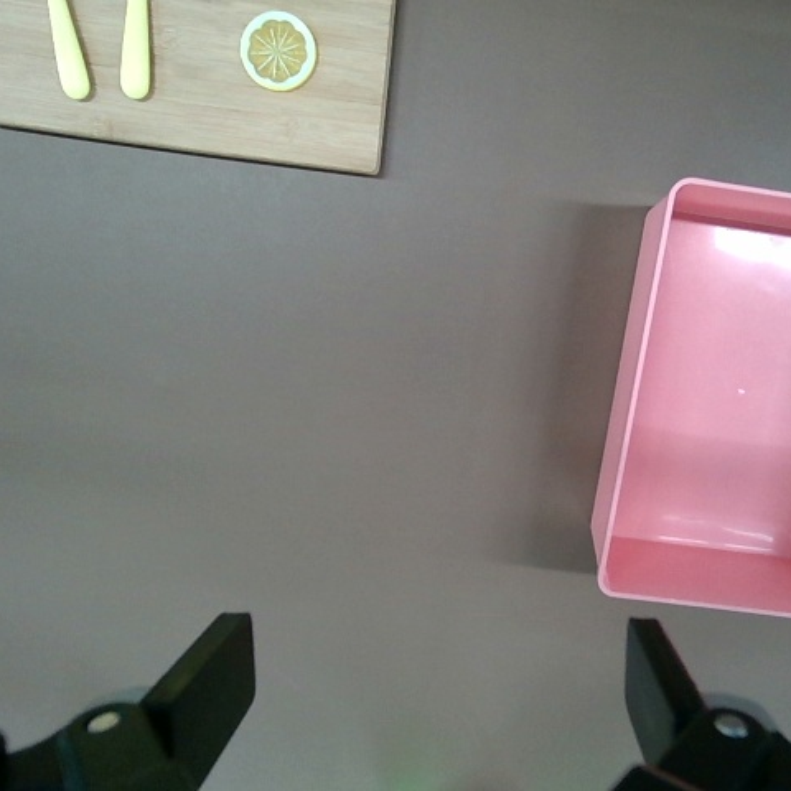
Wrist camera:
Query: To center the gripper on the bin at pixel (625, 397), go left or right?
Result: right
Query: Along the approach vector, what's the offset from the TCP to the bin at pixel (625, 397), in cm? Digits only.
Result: 34.5
